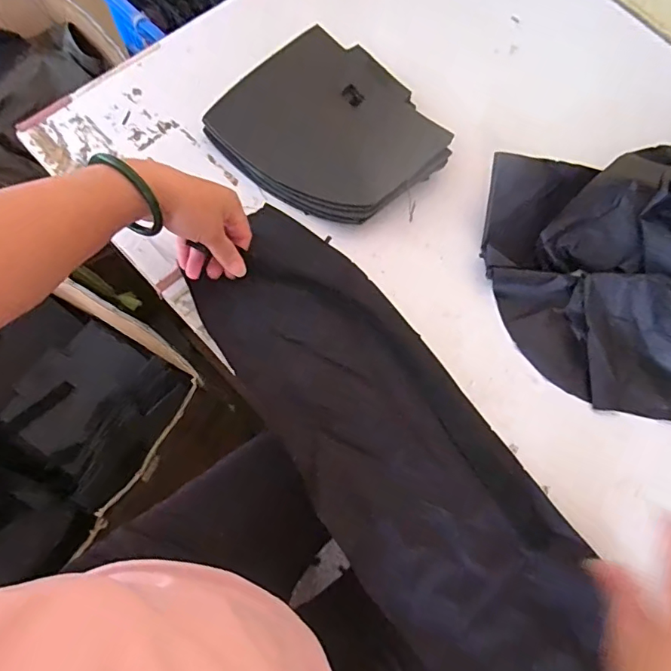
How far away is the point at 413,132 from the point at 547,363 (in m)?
0.29

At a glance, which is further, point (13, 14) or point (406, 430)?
point (13, 14)

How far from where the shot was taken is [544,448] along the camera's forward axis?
1.514ft

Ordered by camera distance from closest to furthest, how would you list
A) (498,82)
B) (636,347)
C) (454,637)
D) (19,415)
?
(454,637), (636,347), (498,82), (19,415)

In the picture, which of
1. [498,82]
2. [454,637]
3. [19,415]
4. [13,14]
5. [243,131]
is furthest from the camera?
[13,14]

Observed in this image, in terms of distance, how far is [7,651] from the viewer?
0.20 metres

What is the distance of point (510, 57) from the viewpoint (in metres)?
0.61

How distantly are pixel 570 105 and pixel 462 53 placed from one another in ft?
0.48

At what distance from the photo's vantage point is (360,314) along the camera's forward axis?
0.48 metres

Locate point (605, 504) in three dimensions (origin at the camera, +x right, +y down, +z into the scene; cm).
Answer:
(24.7, 15.5, 44.7)

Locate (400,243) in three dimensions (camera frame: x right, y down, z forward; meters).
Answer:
(0.070, -0.099, 0.525)

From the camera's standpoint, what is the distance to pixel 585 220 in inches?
19.54

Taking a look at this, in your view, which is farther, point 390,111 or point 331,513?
point 390,111

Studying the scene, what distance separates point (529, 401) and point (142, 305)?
2.771 feet

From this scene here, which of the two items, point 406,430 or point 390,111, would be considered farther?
point 390,111

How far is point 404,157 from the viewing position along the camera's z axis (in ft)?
1.77

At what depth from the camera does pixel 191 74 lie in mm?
574

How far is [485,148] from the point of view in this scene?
0.57m

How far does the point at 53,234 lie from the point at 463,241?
386mm

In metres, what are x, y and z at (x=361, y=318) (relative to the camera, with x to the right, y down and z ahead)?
(0.026, -0.017, 0.484)

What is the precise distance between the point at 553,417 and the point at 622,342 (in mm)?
98

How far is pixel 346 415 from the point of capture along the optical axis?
1.511 feet

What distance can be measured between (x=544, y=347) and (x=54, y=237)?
1.440ft
